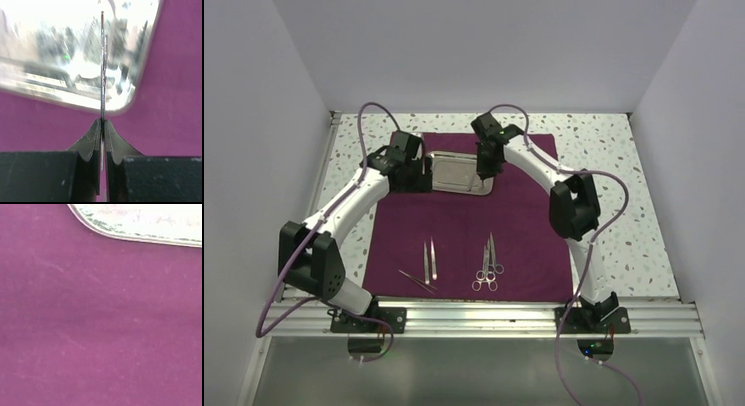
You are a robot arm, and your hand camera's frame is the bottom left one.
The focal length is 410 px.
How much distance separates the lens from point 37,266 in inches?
10.08

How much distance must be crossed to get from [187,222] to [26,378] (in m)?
0.14

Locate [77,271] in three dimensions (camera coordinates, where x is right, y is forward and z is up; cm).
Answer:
(-1.4, 25.6, 2.0)

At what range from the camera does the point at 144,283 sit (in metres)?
0.26

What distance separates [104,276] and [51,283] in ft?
0.10

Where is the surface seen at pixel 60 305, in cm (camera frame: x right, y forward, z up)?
(-2.5, 25.9, -0.1)

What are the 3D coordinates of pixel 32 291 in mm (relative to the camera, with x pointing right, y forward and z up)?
(-41, 258, 8)

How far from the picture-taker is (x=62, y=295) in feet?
0.85

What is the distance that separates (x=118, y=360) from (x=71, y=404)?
0.04 metres

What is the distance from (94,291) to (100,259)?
0.063ft

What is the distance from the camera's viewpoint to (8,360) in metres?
0.26

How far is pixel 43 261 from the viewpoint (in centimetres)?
25.6

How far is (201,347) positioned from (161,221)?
0.08m

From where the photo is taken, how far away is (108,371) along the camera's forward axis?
0.868ft

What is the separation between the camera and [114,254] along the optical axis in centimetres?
25.5

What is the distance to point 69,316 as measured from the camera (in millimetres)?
260

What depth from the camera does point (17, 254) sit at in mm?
256

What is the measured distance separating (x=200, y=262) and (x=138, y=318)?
0.05 meters
